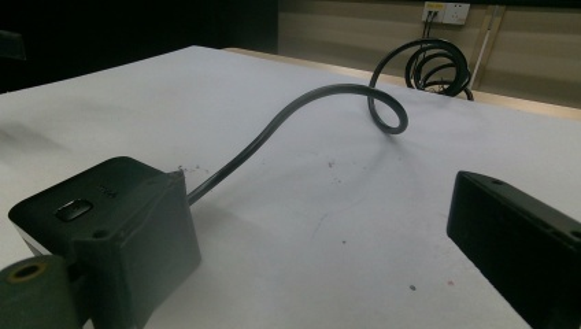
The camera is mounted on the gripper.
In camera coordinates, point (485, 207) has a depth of 0.08 metres.
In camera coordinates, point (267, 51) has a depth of 1.36 metres.
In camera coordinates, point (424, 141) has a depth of 0.29 metres.
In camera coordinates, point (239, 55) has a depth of 0.58 metres.
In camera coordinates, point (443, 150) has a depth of 0.28 metres.
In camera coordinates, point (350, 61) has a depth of 1.53 metres.
